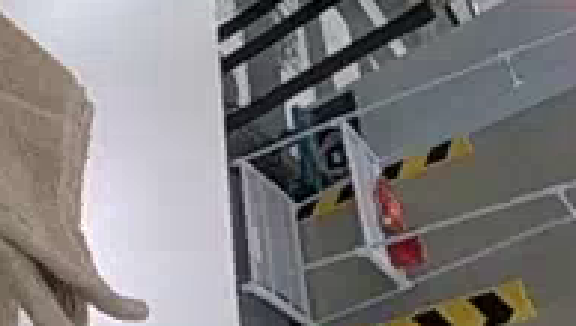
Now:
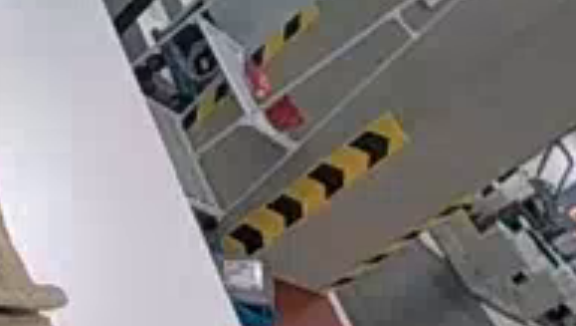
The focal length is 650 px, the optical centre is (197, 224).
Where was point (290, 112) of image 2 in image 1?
[414, 253]
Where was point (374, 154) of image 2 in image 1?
[492, 318]
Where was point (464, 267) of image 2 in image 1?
out of view
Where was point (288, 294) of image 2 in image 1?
out of view
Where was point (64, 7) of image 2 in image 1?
out of view
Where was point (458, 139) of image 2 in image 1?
out of view
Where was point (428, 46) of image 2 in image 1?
out of view
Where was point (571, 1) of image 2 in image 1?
out of view
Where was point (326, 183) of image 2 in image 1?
out of view
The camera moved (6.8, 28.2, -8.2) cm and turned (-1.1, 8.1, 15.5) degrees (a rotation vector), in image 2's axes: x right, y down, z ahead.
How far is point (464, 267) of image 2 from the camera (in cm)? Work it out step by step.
Same point in image 1: out of view, so can't triangulate
Depth ~ 640.1 cm
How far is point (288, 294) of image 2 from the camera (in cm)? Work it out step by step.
Same point in image 1: out of view, so can't triangulate
Depth ~ 287.9 cm
